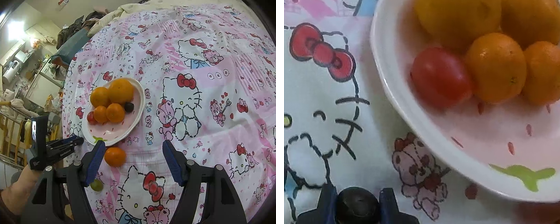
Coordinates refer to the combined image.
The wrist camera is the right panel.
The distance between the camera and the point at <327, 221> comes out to 82 millimeters.
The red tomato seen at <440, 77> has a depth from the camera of 134 millimeters.
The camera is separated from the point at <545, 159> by 151 millimeters.
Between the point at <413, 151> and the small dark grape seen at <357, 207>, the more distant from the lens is the point at <413, 151>.
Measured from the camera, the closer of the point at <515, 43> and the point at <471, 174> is the point at <471, 174>.
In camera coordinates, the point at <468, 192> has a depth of 138 millimeters.
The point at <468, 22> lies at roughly 143 millimeters from the camera.
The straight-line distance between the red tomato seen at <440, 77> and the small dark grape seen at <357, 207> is 80 millimeters.
